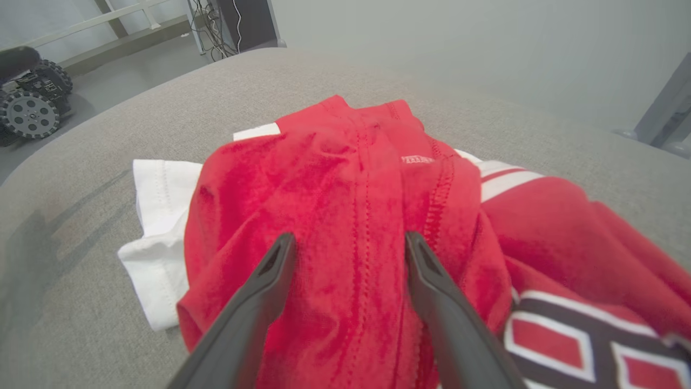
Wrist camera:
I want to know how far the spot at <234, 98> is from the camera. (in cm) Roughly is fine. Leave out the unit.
39

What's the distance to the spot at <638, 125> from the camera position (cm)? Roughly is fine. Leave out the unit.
40

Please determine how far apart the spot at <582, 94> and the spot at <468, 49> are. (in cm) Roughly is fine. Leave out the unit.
22

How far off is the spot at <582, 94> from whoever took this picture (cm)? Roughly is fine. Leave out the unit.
44

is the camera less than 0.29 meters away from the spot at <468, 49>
No.

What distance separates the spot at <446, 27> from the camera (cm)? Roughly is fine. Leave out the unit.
54

